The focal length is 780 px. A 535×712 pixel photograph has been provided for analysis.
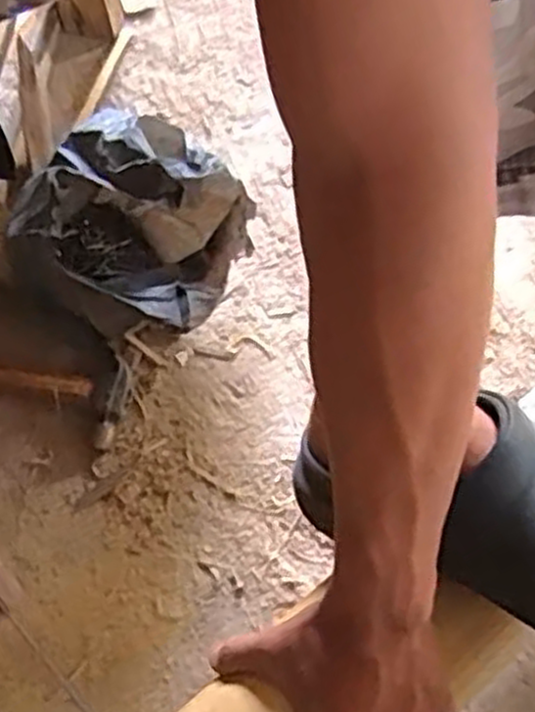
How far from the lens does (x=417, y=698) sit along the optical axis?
1.363 feet

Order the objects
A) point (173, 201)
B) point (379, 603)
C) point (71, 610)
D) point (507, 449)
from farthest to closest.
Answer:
point (71, 610)
point (173, 201)
point (507, 449)
point (379, 603)

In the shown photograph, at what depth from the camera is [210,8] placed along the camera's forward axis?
81.1cm

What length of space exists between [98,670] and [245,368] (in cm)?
27.7

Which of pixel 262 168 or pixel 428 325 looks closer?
pixel 428 325

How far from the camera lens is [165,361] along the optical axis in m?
0.693

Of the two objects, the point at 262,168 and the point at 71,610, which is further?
the point at 262,168

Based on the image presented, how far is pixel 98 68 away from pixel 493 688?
0.672 metres

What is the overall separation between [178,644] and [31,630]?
0.118 metres

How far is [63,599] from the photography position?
63.5 cm

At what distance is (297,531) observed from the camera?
65.3 centimetres

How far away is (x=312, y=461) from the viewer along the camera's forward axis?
0.493 metres

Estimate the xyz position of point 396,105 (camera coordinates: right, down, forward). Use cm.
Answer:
(3.9, -7.6, 24.0)

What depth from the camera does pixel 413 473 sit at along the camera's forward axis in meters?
0.332

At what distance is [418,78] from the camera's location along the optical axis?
236mm

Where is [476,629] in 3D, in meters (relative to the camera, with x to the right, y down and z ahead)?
(0.129, 0.168, 0.473)

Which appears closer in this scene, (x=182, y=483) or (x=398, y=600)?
(x=398, y=600)

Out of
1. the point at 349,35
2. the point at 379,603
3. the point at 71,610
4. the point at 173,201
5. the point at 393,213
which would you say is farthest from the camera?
the point at 71,610

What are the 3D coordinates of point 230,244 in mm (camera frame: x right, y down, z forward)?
(-31, -93, 662)

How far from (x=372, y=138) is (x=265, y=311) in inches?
18.41

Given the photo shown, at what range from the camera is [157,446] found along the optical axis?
672 mm

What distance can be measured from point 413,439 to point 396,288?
73mm

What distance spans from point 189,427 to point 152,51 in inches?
15.08
